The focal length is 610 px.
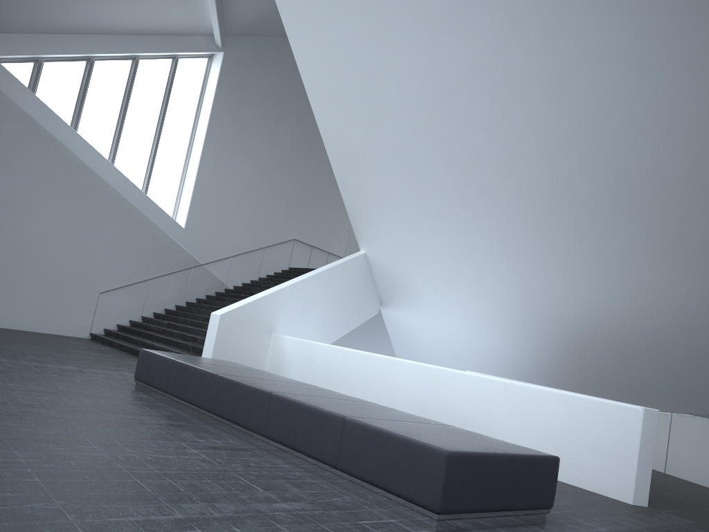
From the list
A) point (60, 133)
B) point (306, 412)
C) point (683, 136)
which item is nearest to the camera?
point (306, 412)

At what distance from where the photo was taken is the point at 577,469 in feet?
24.5

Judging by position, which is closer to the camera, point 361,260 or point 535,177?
point 535,177

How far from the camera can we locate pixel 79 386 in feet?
26.0

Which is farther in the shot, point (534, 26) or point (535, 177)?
point (535, 177)

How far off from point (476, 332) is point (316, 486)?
1027 centimetres

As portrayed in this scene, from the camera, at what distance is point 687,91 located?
22.6 feet

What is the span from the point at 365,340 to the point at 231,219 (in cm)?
718

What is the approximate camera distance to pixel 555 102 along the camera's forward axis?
8.44 meters

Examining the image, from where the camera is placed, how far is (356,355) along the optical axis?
10962 millimetres

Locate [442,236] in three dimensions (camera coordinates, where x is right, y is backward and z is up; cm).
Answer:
(187, -1312, 63)

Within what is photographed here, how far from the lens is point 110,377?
30.9 feet

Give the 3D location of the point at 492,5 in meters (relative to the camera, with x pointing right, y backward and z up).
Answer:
(1.85, -8.23, 3.49)

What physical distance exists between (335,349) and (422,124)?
4431mm

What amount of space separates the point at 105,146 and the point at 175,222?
2946 millimetres

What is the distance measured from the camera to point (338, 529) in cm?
395

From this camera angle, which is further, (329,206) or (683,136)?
(329,206)

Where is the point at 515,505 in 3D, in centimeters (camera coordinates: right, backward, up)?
(127, -484, -189)

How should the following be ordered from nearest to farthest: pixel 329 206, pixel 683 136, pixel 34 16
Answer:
pixel 683 136 < pixel 34 16 < pixel 329 206

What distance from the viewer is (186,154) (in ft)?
64.1

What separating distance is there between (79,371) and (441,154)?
7.10 metres

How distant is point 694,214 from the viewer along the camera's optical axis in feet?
25.7

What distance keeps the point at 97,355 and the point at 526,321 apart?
8.81m
